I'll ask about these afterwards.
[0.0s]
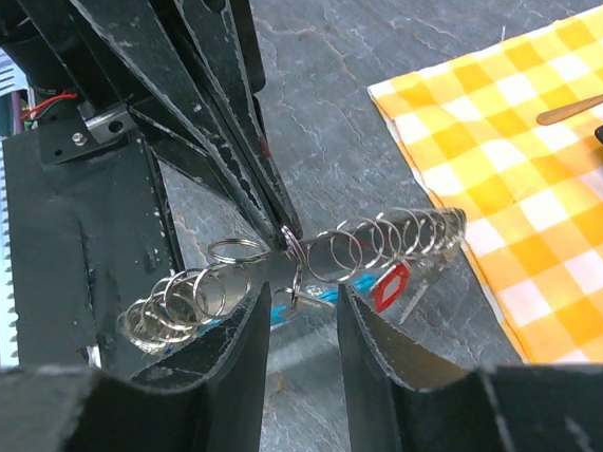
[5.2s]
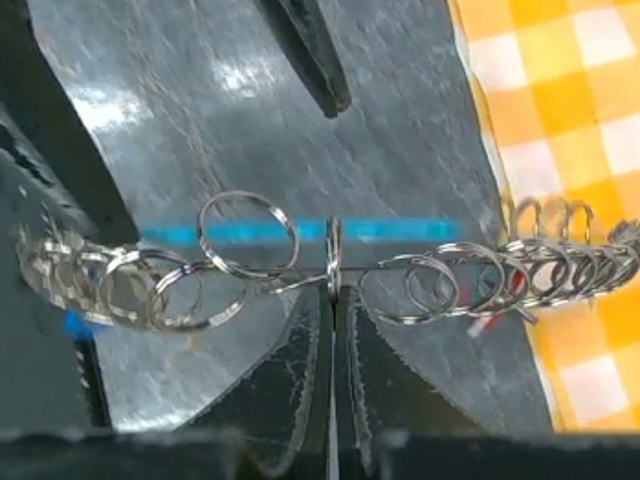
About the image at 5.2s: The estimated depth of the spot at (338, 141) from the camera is 31.9 centimeters.
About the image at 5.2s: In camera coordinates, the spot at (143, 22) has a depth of 31.5 centimeters.
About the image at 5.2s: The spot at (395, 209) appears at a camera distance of 31.9 centimeters.
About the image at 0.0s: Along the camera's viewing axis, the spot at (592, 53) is 34.3 centimeters out.
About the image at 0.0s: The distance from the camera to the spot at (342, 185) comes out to 31.6 centimeters.
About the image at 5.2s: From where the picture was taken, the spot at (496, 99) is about 31.7 centimeters away.
